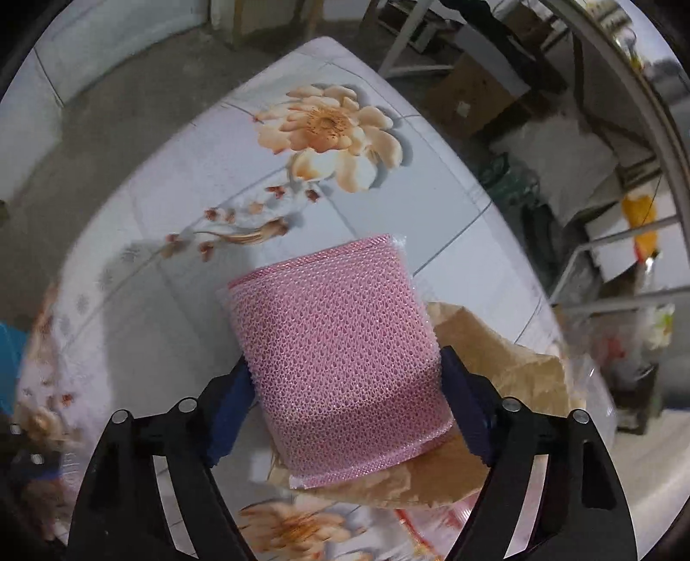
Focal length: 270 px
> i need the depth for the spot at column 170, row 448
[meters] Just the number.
0.056
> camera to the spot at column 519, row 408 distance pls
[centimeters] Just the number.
7.2
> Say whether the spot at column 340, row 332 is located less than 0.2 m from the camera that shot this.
Yes
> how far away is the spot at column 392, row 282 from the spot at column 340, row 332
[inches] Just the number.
1.3
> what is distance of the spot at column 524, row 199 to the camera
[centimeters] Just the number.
82.3
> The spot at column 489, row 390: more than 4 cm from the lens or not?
Yes
